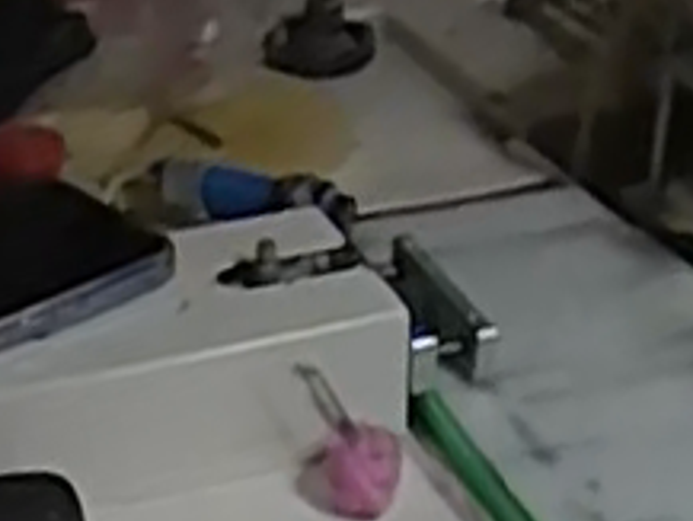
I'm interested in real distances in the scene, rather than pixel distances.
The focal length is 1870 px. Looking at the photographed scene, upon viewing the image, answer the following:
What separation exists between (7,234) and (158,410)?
72 millimetres

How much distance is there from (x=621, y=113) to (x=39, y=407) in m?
0.293

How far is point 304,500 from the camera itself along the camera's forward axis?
53.3 cm

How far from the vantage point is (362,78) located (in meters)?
0.797

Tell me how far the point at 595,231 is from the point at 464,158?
0.086m

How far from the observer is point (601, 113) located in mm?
718

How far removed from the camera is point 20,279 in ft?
1.697

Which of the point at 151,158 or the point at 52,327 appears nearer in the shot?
the point at 52,327

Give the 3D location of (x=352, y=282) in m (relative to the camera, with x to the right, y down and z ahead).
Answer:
(0.002, 0.006, 0.546)

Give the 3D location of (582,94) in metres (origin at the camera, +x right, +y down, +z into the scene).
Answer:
(0.091, -0.064, 0.733)

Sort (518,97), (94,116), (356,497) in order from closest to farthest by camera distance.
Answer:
(356,497) < (94,116) < (518,97)

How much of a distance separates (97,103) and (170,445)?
0.181 metres

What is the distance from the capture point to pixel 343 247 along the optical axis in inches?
22.55

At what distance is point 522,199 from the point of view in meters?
0.701

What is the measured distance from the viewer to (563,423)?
21.52 inches

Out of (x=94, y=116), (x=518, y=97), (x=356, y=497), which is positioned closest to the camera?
(x=356, y=497)

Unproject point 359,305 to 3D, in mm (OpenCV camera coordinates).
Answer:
(3, 13, 535)

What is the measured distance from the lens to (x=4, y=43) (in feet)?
2.153

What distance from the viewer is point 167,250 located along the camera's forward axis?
54.3cm

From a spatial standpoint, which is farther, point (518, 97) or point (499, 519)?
point (518, 97)

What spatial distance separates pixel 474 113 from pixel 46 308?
0.297 m

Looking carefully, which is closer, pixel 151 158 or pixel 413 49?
pixel 151 158
